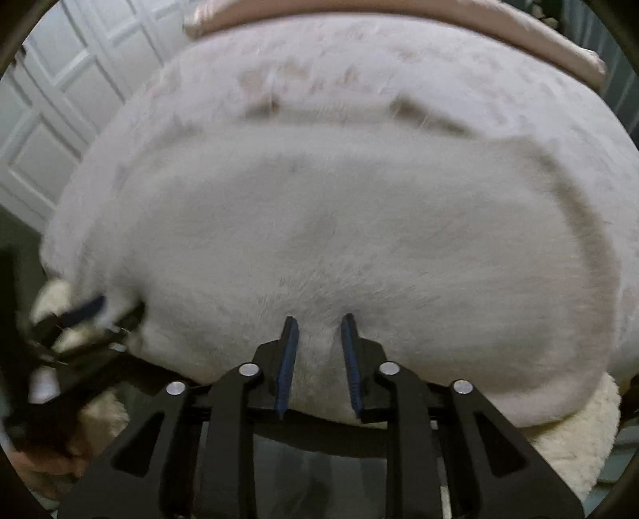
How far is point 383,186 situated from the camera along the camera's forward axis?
0.552ft

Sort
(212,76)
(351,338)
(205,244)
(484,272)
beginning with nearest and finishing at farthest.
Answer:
(351,338) < (484,272) < (205,244) < (212,76)

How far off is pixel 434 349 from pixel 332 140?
0.18m

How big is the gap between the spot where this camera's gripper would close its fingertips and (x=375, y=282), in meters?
0.04

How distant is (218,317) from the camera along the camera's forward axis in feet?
0.48

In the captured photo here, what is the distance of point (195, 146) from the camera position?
23.2 cm

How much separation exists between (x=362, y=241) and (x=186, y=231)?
0.14 m

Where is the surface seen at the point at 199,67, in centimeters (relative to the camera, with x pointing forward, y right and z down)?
(37.5, -27.3, -44.1)

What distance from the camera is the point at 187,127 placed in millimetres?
264

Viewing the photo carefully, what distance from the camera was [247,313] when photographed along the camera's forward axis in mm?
146

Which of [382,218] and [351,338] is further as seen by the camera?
[382,218]

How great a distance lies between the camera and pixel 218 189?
0.625ft

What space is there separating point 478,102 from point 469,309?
0.28 m

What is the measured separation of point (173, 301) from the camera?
0.16m

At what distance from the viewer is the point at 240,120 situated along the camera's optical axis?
24.3 centimetres

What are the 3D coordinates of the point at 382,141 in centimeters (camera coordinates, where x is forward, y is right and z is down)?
(18.9, 5.5, -10.3)

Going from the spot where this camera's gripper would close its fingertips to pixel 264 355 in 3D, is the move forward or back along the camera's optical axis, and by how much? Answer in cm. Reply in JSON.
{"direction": "back", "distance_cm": 3.6}

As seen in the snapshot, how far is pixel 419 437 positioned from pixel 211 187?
0.720ft

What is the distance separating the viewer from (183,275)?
164mm

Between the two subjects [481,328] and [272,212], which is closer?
[481,328]

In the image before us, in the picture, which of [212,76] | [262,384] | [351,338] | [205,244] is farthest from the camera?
[212,76]

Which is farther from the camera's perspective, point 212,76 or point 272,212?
point 212,76

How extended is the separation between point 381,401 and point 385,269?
8.9cm

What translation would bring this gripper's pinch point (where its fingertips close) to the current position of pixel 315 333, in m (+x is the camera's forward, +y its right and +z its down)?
(0.008, -0.003, 0.006)

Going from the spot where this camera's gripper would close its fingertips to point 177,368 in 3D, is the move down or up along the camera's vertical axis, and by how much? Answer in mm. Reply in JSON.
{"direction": "down", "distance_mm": 43}

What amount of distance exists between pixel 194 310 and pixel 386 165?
0.18m

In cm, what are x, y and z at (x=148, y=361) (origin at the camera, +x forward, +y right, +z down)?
(14.5, -13.4, 8.0)
